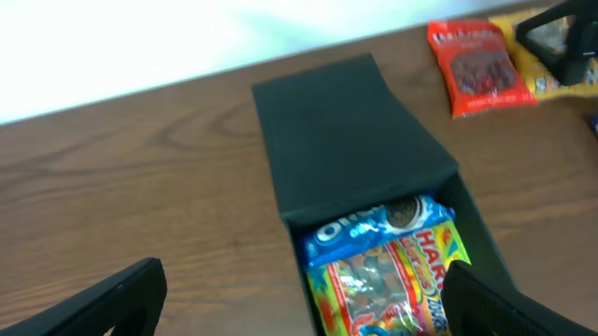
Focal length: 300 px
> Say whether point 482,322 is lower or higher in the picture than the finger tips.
lower
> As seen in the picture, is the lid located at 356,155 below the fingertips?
no
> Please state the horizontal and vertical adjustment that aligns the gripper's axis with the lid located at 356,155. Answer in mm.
67 millimetres right, 77 millimetres down
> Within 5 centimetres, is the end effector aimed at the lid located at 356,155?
no
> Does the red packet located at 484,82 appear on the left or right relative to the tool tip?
right
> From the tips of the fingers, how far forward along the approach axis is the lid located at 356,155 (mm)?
approximately 269 millimetres
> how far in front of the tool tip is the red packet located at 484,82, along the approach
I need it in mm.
approximately 360 millimetres
